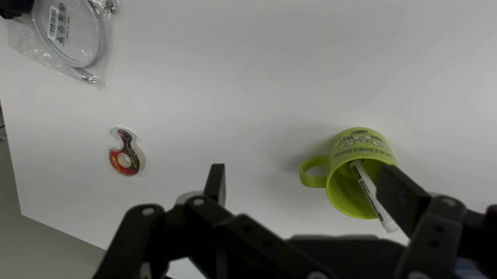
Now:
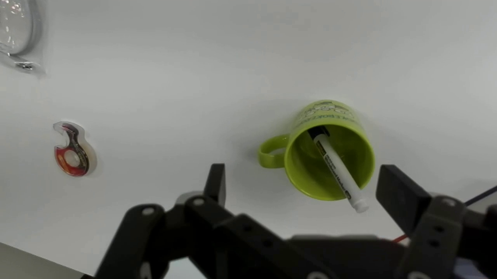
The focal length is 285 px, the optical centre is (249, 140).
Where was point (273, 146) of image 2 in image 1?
[311, 165]
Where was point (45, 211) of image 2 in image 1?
[94, 203]
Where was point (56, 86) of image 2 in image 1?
[115, 97]
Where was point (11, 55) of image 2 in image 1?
[77, 68]
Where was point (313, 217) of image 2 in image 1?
[339, 225]
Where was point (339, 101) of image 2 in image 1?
[373, 130]
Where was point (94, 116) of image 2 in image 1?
[148, 125]
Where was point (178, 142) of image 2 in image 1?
[222, 153]
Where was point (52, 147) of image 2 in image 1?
[107, 149]
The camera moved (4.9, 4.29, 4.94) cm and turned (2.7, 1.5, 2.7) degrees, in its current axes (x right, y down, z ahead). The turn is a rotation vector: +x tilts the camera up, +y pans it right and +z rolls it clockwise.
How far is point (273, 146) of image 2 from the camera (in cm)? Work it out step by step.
Same point in image 1: (311, 165)
Lens distortion: small
With the camera's turn undone = (311, 165) rotated by (-2.7, -1.5, -2.7) degrees = (305, 176)
Shift in x = 305 - 273 = 32 px
Pixels from centre = 305 - 249 = 56 px
Depth = (focal length · move right - pixels from centre · move ahead) / shift = (285 · 4.9 - 56 · 4.94) / 32 = (1396.5 - 276.64) / 32 = 1119.86 / 32 = 35.0 cm
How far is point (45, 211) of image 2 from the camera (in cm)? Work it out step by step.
Same point in image 1: (94, 203)
Lens distortion: small
With the camera's turn undone = (94, 203) rotated by (-2.7, -1.5, -2.7) degrees = (86, 226)
Shift in x = 86 - 45 = 41 px
Pixels from centre = 86 - 249 = -163 px
Depth = (focal length · move right - pixels from centre · move ahead) / shift = (285 · 4.9 - (-163) · 4.94) / 41 = (1396.5 - (-805.22)) / 41 = 2201.72 / 41 = 53.7 cm
